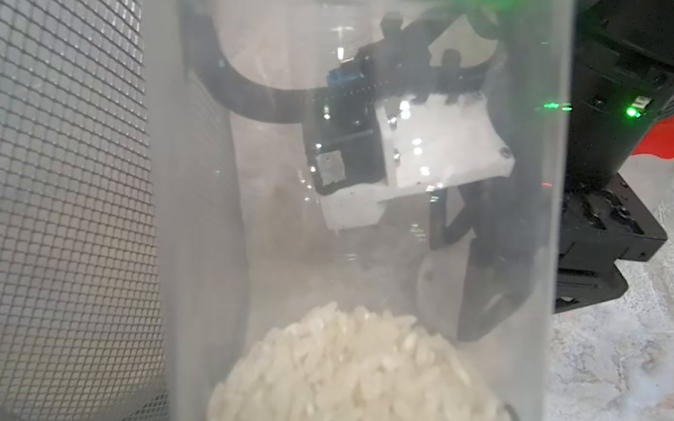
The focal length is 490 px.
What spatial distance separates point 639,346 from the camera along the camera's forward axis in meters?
0.289

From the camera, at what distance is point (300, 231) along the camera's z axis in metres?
0.066

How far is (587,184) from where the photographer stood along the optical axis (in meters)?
0.199

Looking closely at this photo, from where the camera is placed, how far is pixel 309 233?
0.216 feet
